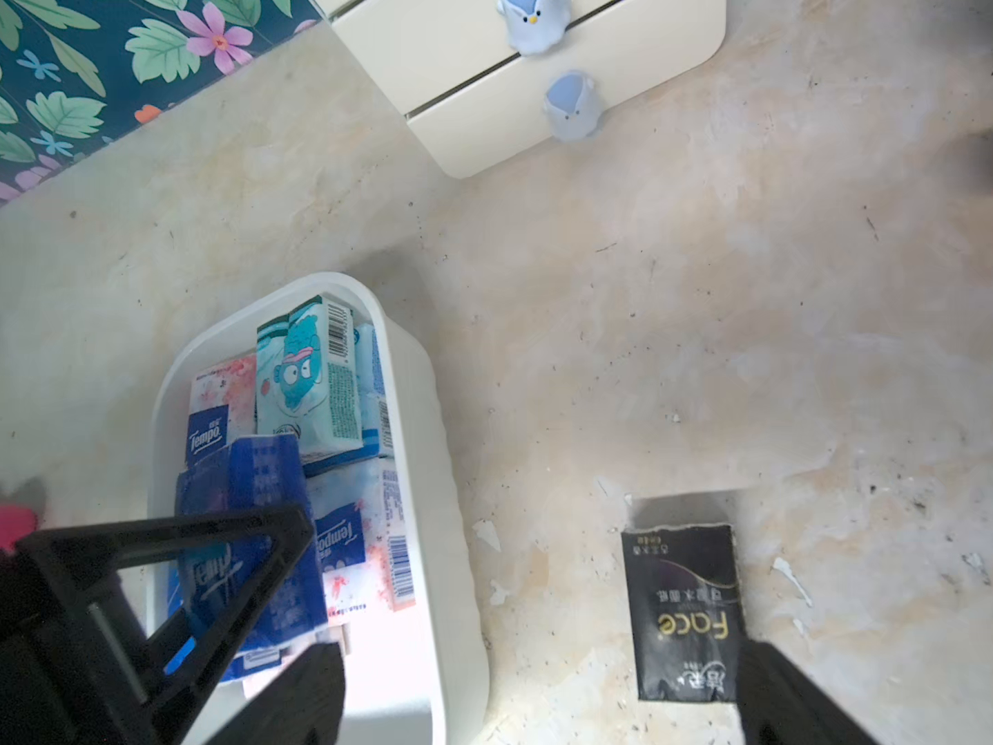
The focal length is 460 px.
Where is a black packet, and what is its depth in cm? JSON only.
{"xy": [681, 580], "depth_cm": 19.0}
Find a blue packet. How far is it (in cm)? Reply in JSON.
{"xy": [263, 468], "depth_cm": 20.4}
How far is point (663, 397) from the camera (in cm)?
23.0
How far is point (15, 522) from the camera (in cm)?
38.1
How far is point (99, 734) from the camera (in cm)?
11.4
